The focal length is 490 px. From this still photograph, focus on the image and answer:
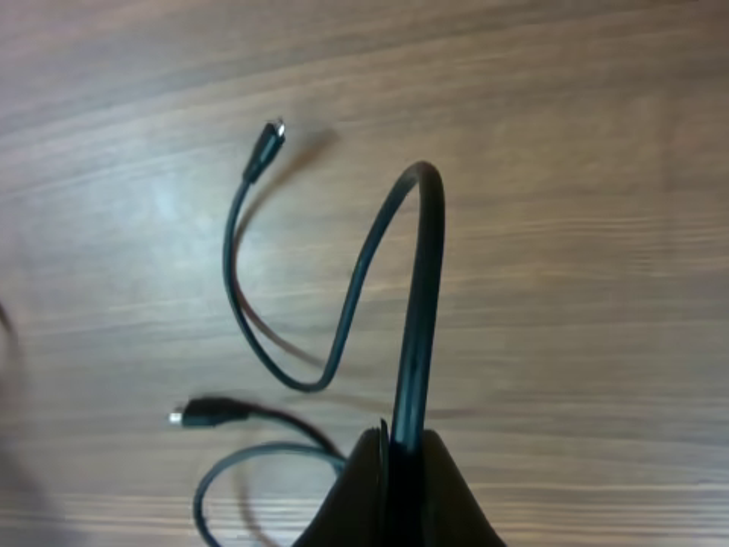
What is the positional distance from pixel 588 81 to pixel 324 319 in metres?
0.211

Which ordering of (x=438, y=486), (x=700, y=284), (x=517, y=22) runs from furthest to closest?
(x=517, y=22) > (x=700, y=284) > (x=438, y=486)

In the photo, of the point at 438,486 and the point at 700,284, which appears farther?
the point at 700,284

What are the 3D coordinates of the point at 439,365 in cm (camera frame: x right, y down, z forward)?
(4.6, 5.6, 29.9)

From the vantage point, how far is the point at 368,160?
0.305 m

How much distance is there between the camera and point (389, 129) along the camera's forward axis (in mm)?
300

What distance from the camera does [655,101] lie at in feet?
0.843

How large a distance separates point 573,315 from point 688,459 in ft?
0.335

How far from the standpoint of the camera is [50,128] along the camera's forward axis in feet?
1.220

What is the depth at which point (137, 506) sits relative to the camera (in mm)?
368

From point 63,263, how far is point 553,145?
0.349 metres

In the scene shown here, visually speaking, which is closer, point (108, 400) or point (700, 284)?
point (700, 284)

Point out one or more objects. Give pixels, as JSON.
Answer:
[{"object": "long cable", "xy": [415, 306]}]

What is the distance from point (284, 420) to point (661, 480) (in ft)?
0.757

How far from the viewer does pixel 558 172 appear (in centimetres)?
27.3

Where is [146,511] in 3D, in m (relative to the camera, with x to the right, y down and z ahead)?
(-0.156, 0.171, 0.366)

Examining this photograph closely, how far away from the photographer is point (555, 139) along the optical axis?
27.3cm

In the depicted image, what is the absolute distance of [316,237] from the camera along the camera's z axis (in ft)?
1.042
